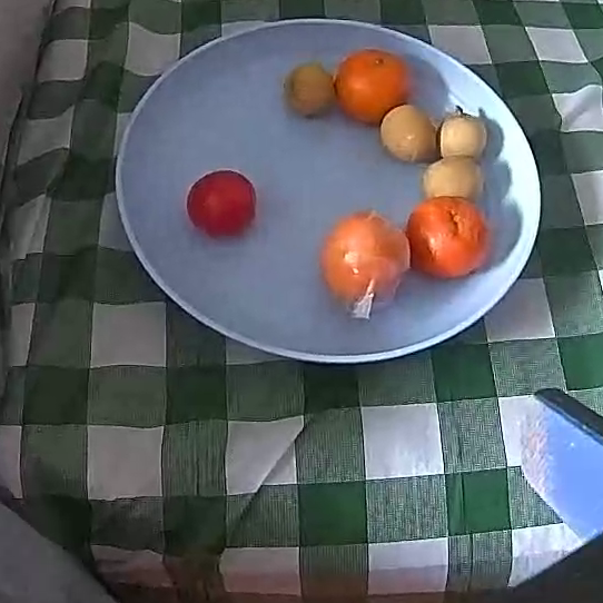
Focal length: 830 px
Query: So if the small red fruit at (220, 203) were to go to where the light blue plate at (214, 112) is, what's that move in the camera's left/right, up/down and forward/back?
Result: 0.005 metres to the left / 0.045 metres up / 0.046 metres forward
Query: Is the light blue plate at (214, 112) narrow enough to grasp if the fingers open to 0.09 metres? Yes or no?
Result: no
